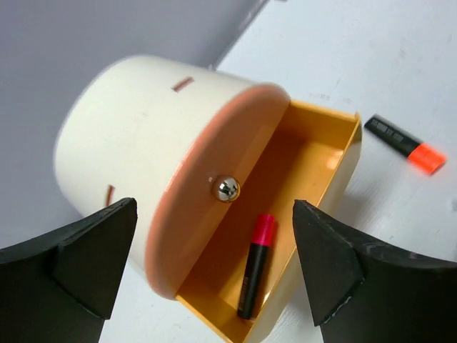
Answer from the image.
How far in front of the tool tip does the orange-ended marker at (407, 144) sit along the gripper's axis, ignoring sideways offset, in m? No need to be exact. 0.18 meters
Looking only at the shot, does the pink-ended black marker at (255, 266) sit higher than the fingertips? no
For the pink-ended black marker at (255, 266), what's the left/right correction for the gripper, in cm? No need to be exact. 4 centimeters right
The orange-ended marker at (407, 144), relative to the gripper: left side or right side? right
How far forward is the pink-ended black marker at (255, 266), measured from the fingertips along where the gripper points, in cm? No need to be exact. 3 centimeters
